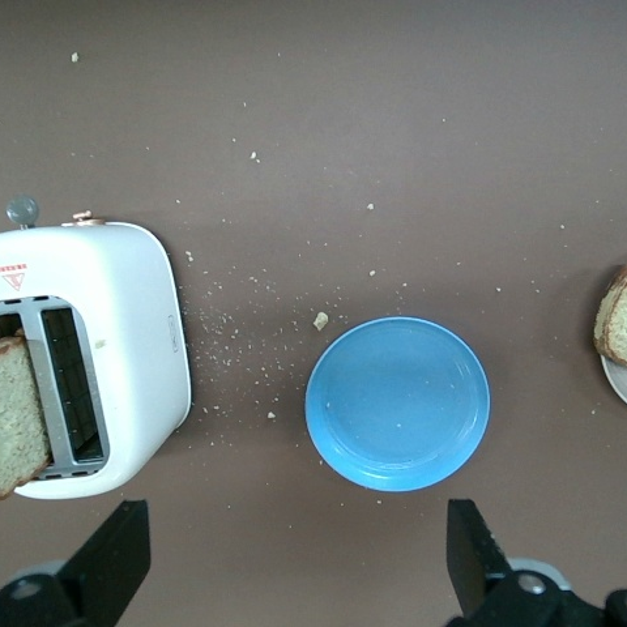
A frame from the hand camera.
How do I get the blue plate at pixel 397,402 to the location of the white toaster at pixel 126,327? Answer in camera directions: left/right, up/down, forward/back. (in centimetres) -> Left 23.8 cm / up 8.6 cm / back 15.7 cm
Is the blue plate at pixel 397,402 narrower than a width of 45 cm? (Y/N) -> Y
